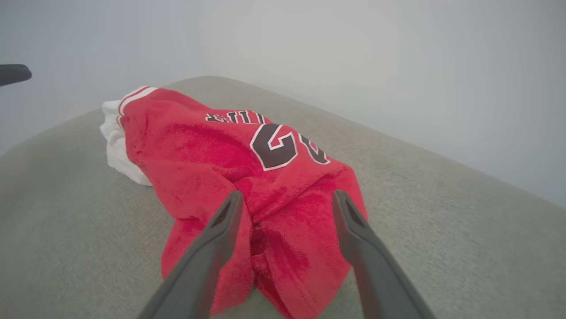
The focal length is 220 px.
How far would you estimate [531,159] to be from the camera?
0.353 m

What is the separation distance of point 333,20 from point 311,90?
0.158 m

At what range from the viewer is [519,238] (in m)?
0.223

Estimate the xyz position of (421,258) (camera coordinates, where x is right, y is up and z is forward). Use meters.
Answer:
(0.127, -0.090, 0.198)

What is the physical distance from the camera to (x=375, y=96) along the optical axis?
48.2 cm

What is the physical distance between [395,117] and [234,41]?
48.0 cm

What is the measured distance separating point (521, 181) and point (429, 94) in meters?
0.214

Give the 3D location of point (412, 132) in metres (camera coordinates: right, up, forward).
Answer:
(0.278, 0.058, 0.467)

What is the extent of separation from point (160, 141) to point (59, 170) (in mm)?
199

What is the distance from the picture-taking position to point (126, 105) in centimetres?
23.2

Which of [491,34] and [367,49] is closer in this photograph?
[491,34]

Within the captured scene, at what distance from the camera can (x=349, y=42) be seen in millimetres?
459

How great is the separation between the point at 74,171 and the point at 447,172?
1.677ft

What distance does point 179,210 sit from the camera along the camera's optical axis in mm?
193

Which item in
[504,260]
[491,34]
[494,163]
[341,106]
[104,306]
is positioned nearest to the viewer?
[104,306]

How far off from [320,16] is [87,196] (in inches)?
20.23

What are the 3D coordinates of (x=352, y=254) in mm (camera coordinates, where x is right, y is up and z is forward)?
(25, -35, 79)

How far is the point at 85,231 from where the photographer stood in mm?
222

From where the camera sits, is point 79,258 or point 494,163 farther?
point 494,163

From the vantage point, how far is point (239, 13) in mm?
565

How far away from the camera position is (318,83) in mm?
542

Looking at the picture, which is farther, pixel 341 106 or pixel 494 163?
pixel 341 106

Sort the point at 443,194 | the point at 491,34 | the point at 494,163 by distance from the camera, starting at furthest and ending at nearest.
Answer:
the point at 494,163 → the point at 491,34 → the point at 443,194
